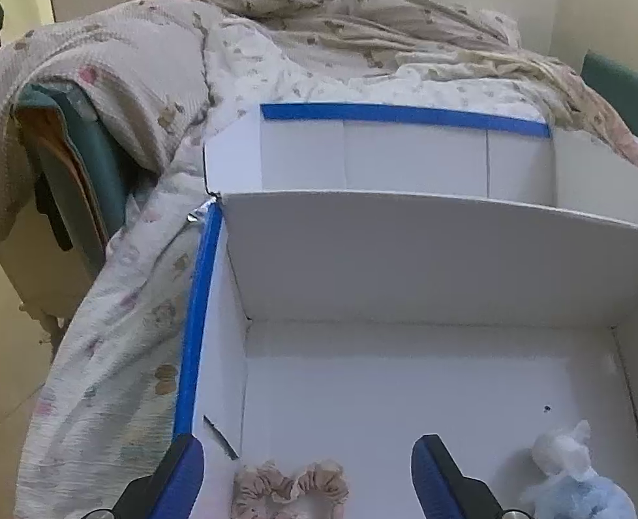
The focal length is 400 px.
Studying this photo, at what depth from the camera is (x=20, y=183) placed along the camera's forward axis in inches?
17.79

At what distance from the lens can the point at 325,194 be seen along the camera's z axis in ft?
0.694

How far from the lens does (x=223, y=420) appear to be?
0.660ft

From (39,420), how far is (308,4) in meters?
1.431

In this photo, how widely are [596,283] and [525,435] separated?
0.127 meters

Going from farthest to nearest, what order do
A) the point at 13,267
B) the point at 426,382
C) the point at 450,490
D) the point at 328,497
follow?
the point at 13,267
the point at 426,382
the point at 328,497
the point at 450,490

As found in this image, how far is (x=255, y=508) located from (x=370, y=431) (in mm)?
91

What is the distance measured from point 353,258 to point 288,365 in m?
0.092

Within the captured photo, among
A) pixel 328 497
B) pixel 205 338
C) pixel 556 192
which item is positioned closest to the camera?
pixel 205 338

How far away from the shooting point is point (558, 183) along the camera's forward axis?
41.6 centimetres

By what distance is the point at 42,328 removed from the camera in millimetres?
965

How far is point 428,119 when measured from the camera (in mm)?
422

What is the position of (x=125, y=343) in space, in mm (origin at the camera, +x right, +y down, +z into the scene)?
(-166, 67, 311)

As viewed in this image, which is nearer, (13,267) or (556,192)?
(556,192)

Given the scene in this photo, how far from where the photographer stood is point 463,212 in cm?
21.7

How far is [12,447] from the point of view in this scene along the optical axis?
689 millimetres

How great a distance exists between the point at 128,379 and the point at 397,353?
0.699 feet

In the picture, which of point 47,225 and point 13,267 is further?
point 13,267

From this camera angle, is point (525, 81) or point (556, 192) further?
point (525, 81)

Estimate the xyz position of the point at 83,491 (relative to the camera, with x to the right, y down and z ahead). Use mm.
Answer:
(-171, 159, 216)

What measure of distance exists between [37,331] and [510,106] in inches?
54.53

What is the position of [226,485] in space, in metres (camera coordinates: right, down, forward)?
(-0.054, 0.128, 0.200)

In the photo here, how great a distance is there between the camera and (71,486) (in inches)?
8.51
